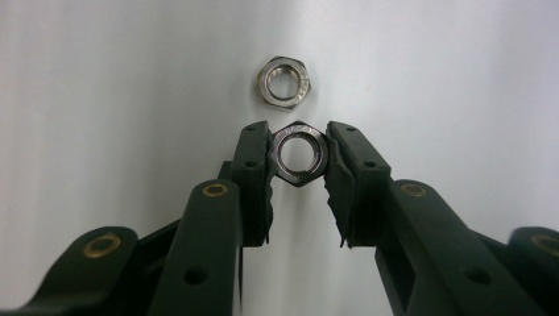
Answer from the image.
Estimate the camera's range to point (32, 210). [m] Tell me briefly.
Roughly 0.135 metres from the viewpoint.
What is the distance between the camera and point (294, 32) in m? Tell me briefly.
It's roughly 0.132 metres from the lens.
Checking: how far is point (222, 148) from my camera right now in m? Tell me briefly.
That's 0.134 metres.
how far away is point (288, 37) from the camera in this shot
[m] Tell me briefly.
The camera is 0.132 metres from point (288, 37).
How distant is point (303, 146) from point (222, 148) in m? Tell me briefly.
approx 0.038 metres
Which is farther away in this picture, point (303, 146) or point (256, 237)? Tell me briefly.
Point (303, 146) lies farther out.
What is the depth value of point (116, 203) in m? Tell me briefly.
Looks like 0.135 metres.
